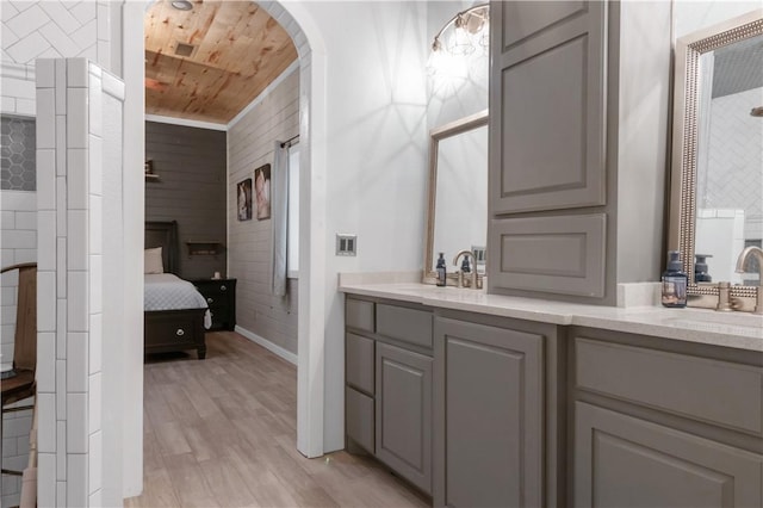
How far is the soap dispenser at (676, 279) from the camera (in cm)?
155.8
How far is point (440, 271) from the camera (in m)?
2.58
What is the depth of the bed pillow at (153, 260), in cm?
612.1
